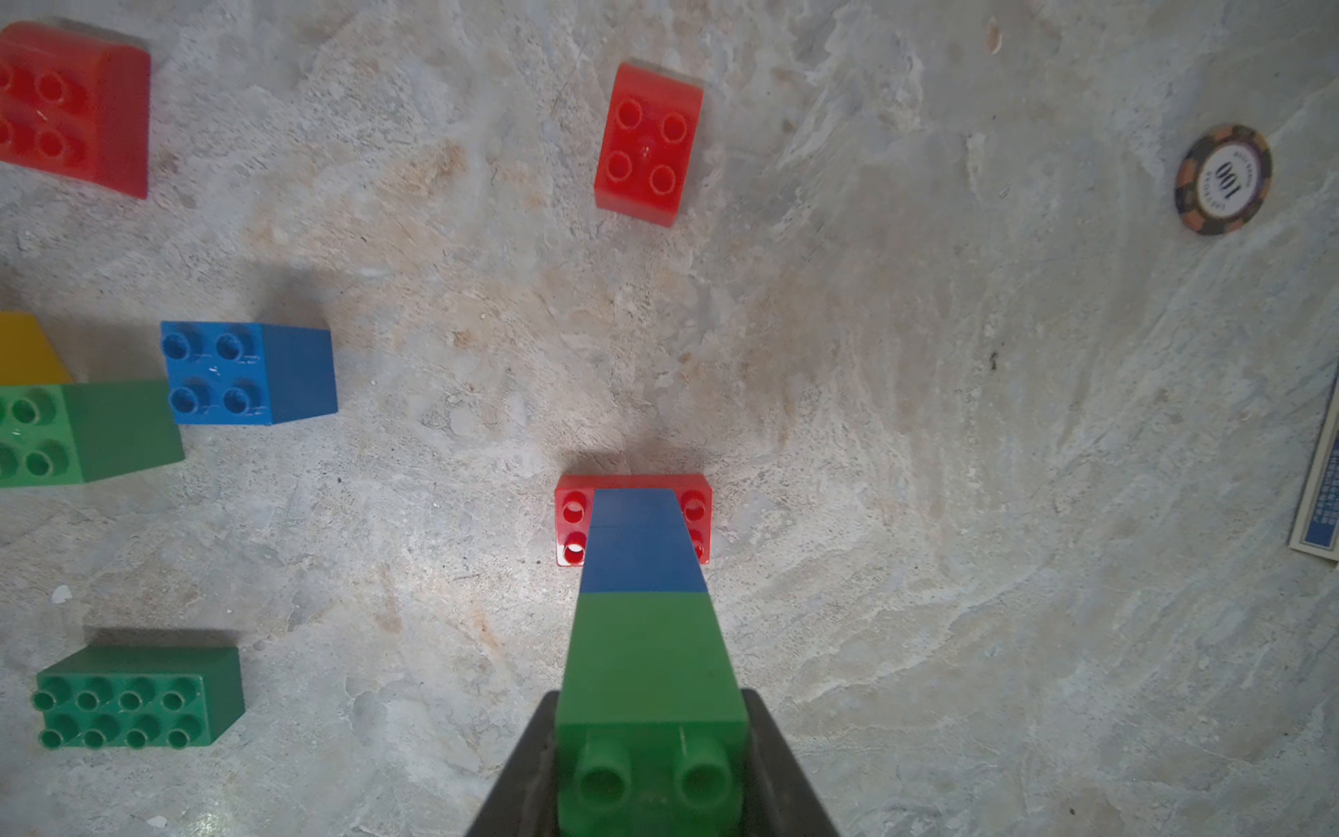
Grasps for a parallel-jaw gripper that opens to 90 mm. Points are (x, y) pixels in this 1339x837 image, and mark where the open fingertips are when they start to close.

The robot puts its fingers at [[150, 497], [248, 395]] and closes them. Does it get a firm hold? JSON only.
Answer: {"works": false, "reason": "finger_hits_object"}

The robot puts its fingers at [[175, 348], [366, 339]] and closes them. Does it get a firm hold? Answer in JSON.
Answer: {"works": true}

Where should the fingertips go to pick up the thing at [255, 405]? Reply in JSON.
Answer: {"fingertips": [[237, 436], [342, 335]]}

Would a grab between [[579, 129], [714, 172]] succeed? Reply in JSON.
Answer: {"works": true}

